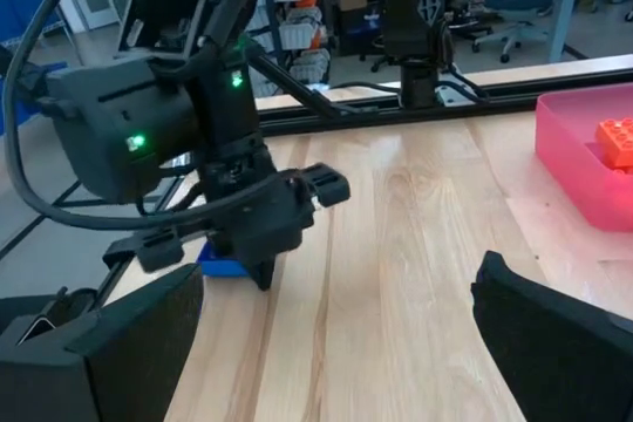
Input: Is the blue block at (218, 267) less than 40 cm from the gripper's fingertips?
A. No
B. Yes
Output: B. Yes
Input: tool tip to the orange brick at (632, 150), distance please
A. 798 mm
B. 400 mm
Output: B. 400 mm
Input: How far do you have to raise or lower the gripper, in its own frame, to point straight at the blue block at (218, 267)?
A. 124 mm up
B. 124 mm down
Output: B. 124 mm down
